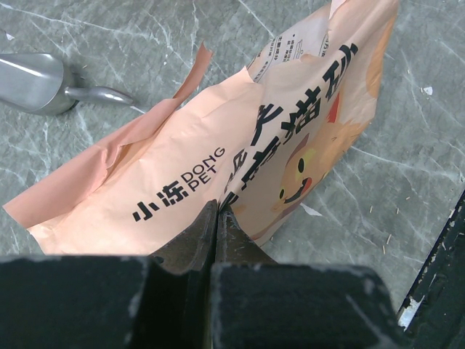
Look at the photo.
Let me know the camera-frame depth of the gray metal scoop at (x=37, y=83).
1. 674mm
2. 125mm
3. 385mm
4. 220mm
3
